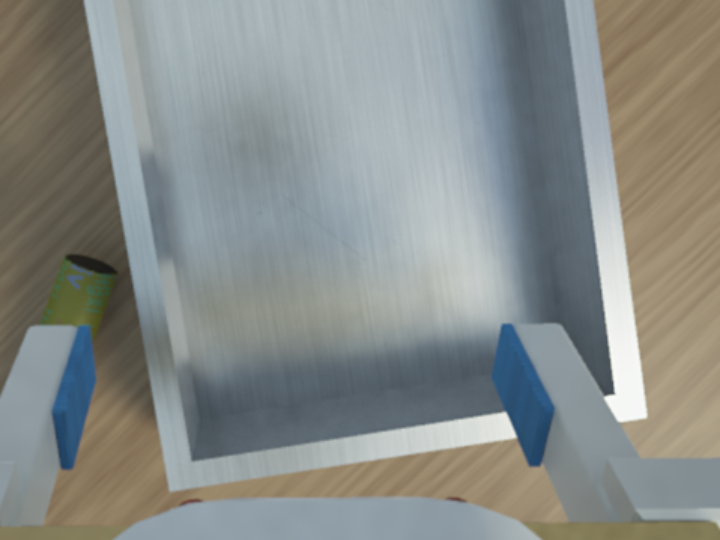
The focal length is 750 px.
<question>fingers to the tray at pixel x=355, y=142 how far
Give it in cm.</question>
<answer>about 6.0 centimetres</answer>
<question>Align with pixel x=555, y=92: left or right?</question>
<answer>right</answer>
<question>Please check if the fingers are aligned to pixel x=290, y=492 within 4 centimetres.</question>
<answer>no</answer>
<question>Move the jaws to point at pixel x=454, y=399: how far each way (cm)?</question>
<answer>right: 4.1 centimetres and down: 2.7 centimetres</answer>
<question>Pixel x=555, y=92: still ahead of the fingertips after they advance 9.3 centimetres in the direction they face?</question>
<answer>no</answer>
